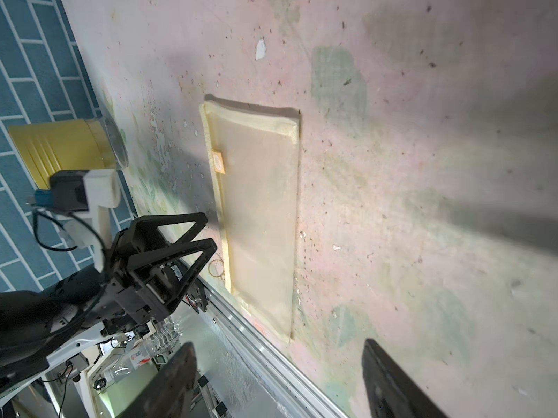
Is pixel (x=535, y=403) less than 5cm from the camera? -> no
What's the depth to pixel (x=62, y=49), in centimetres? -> 50.6cm
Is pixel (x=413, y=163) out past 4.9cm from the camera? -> yes
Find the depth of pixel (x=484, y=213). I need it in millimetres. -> 107mm
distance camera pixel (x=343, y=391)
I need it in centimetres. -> 22.5cm
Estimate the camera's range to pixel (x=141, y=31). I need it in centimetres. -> 27.3cm
